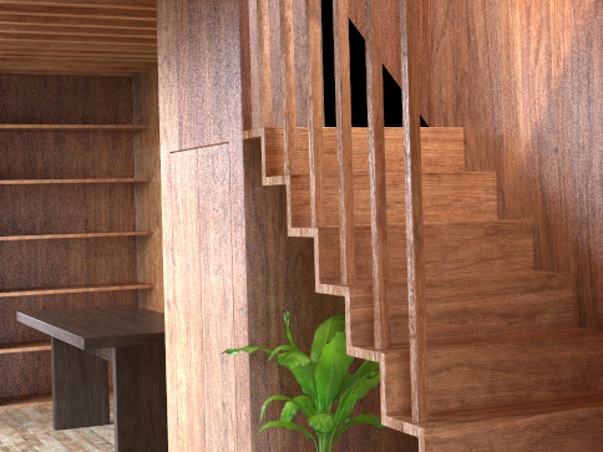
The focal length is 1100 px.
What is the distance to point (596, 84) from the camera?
354 centimetres

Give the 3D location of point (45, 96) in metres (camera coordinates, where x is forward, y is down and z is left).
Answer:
(7.89, -0.93, 1.84)

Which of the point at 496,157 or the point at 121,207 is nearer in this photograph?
the point at 496,157

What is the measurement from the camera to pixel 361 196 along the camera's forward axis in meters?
3.81

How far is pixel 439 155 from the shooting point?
4.18 m

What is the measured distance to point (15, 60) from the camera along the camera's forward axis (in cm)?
710

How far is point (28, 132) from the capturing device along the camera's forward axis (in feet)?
25.7

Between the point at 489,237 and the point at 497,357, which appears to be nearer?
the point at 497,357

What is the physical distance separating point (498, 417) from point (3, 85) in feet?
18.3

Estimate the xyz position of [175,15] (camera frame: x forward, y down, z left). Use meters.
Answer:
(4.71, -0.90, 0.54)

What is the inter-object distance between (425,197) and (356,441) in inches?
40.0

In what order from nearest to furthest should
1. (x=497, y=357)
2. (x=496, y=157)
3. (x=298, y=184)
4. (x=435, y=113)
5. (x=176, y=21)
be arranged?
(x=497, y=357)
(x=298, y=184)
(x=496, y=157)
(x=435, y=113)
(x=176, y=21)

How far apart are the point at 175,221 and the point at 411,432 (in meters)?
2.04

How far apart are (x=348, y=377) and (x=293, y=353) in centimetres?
39

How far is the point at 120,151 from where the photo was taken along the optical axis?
813cm

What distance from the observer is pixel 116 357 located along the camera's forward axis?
5383 millimetres

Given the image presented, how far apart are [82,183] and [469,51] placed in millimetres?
4346

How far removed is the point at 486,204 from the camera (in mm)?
4030

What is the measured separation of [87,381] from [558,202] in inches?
151

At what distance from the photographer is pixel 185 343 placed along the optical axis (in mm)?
4721

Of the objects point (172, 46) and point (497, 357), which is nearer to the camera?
point (497, 357)

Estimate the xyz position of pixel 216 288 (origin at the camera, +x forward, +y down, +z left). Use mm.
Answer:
(4359, 245, 337)

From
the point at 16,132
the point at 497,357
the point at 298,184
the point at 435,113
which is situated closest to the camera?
the point at 497,357
